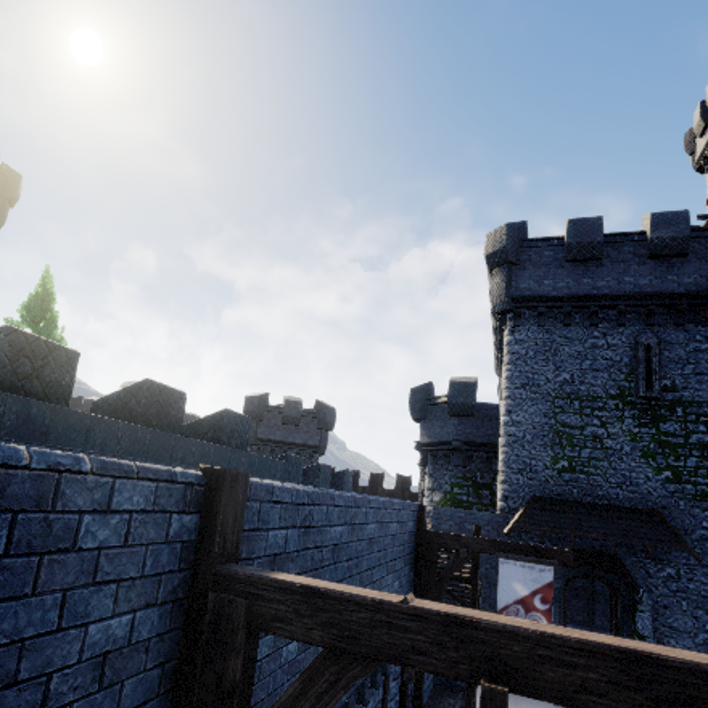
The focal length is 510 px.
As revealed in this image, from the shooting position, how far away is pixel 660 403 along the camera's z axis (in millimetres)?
21393

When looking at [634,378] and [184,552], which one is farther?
[634,378]

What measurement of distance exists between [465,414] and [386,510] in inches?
733

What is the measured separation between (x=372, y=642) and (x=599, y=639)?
3.93ft

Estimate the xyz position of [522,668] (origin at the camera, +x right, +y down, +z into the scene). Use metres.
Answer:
(0.87, 1.67, 2.72)

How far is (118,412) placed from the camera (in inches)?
362

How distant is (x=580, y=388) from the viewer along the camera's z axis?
2229cm

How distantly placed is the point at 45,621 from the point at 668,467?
2293 centimetres

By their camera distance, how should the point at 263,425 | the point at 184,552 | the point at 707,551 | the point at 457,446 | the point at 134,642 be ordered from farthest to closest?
1. the point at 263,425
2. the point at 457,446
3. the point at 707,551
4. the point at 184,552
5. the point at 134,642

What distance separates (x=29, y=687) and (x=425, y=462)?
28.4 metres

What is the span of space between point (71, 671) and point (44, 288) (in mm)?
30827

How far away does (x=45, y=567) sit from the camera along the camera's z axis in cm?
221

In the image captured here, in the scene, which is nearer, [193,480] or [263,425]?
[193,480]

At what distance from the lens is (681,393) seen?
21317 mm

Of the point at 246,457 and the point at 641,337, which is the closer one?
the point at 246,457

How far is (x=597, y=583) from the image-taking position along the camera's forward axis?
2485 cm

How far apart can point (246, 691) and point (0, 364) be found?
218 inches

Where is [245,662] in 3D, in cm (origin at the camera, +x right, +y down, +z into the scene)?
(-70, 198, 313)

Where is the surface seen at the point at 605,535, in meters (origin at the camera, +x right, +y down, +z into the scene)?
(9.23, 6.83, 19.84)

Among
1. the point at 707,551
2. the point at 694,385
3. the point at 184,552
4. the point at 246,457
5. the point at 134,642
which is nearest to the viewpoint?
the point at 134,642

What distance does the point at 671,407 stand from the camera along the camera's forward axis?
21244mm

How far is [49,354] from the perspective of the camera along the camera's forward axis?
7121mm

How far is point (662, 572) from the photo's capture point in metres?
19.7
